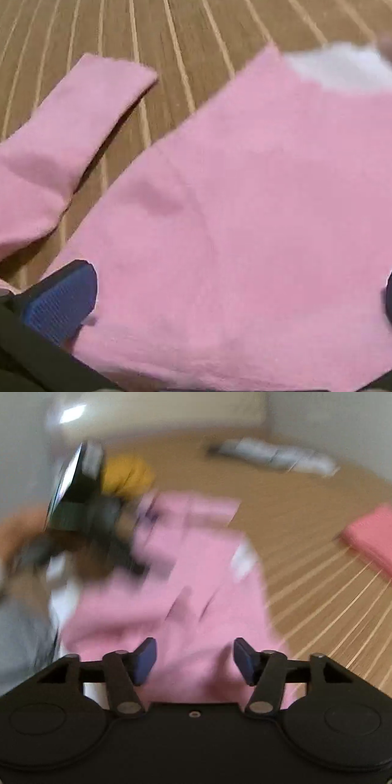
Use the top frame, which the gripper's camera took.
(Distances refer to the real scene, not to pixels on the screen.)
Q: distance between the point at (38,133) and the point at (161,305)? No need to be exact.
6 inches.
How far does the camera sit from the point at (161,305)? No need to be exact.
7 inches.
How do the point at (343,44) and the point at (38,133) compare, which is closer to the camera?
The point at (343,44).
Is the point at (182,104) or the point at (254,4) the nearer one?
The point at (182,104).
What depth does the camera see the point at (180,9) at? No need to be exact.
13 inches.
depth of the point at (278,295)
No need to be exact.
7 inches.
